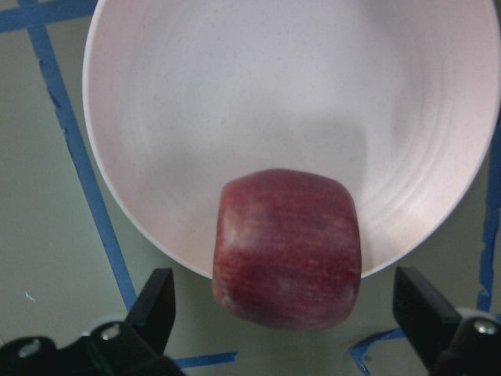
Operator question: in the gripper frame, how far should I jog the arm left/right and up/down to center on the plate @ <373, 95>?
It's 4.9 centimetres right and 7.8 centimetres up in the gripper's frame.
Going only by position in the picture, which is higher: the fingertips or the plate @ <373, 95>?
The plate @ <373, 95> is higher in the picture.
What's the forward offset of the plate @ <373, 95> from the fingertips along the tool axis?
About 5.3 centimetres, forward only.
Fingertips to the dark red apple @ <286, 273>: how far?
1.3 centimetres in a straight line.
